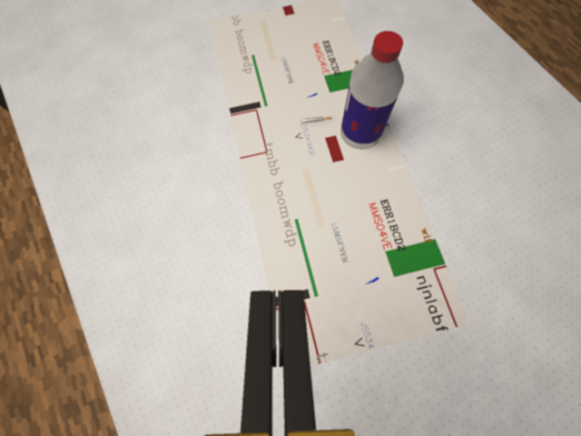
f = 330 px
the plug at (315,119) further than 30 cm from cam yes
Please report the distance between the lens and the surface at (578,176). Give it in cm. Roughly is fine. 46 cm
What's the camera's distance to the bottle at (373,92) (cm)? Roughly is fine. 37 cm
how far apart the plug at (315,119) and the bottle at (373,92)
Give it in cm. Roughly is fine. 13 cm
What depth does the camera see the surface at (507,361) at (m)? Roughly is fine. 0.38 m
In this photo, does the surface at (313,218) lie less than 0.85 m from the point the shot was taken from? yes
